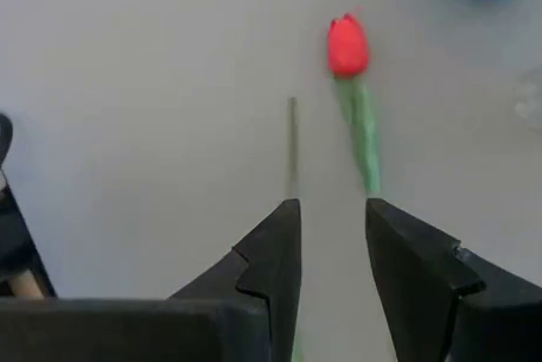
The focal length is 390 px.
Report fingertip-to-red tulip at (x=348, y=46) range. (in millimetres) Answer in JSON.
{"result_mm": 221}

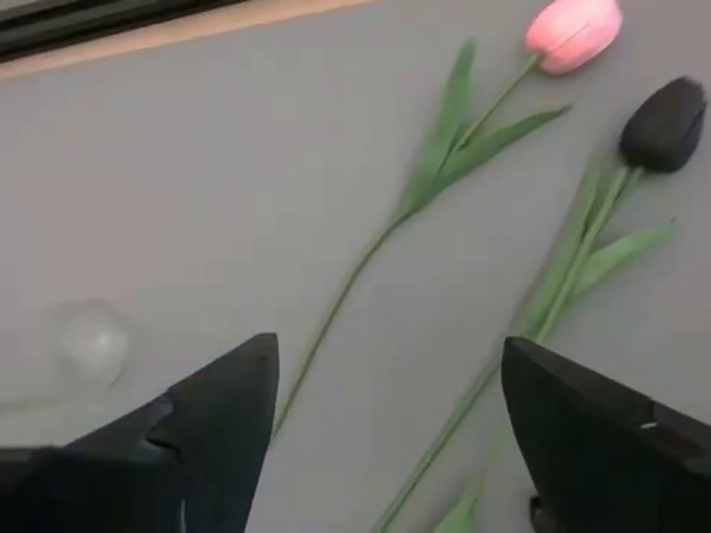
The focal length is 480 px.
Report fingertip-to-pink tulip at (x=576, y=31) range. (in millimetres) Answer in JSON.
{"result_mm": 229}

